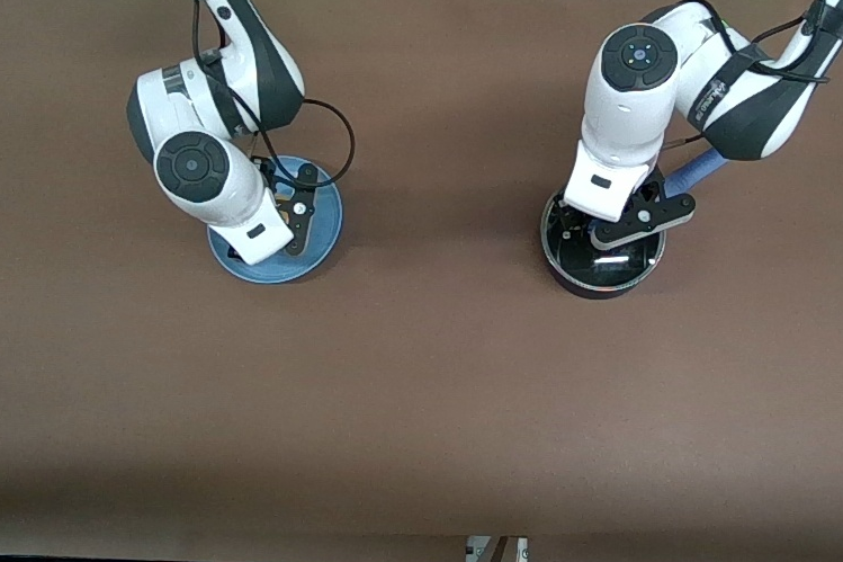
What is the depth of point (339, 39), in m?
1.210
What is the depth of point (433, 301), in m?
1.069
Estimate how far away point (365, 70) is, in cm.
119.2
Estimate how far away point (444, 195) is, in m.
1.125
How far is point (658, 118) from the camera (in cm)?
68.5
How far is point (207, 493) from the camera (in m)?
0.987
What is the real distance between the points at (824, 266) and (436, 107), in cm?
64.0
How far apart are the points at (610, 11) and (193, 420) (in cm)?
89.3
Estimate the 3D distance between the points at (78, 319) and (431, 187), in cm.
54.5
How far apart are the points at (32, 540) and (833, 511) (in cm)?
105.9
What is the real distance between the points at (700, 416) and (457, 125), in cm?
56.6
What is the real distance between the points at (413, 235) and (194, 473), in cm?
43.9
